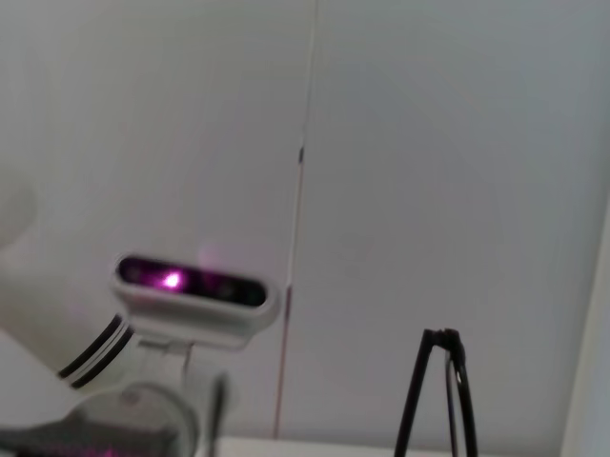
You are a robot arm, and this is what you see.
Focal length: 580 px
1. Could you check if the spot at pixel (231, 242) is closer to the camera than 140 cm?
yes
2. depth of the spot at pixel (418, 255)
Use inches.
28.5
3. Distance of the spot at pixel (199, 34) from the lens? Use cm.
66.2
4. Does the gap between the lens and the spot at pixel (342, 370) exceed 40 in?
no
